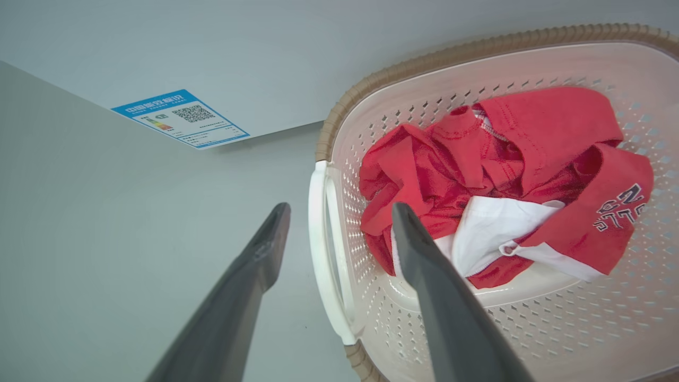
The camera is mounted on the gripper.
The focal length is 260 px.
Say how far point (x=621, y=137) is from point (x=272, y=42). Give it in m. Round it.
0.29 metres

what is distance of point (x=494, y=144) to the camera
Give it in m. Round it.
0.22 metres

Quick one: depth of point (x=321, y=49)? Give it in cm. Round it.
20 centimetres

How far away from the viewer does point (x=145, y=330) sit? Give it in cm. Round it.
34 centimetres

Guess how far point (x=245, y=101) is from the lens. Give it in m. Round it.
0.24 metres

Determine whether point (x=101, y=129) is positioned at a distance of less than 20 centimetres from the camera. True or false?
False

